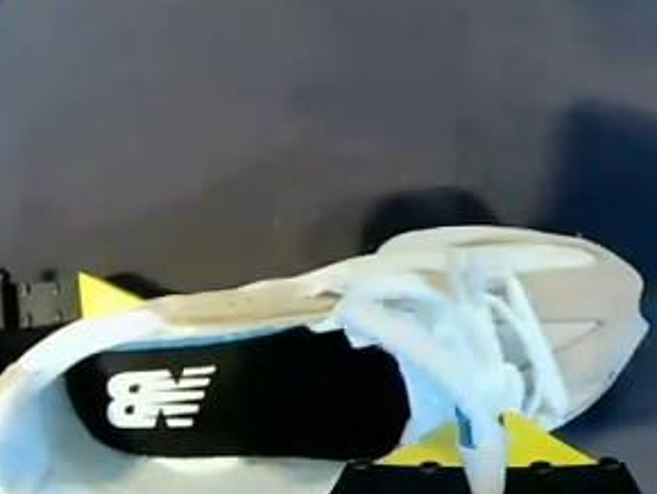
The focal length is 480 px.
What depth would a depth sensor at the camera report for the black insole near (241,397)? A rough figure will do. -> 200 millimetres
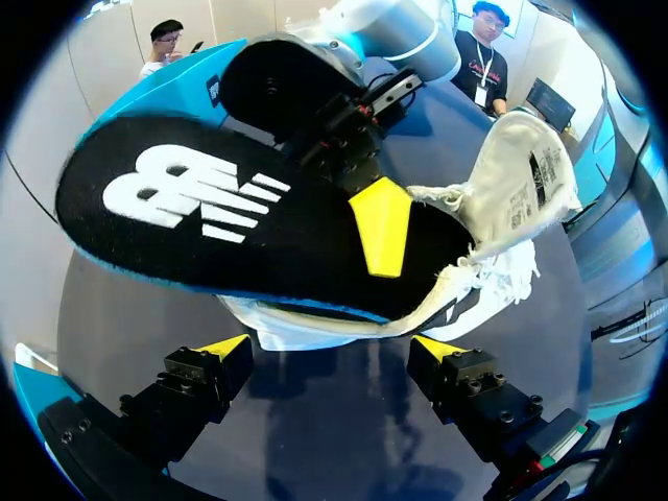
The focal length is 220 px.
What depth would a depth sensor at the camera report for the insole near (210,209)? A rough figure will do. -> 55 millimetres
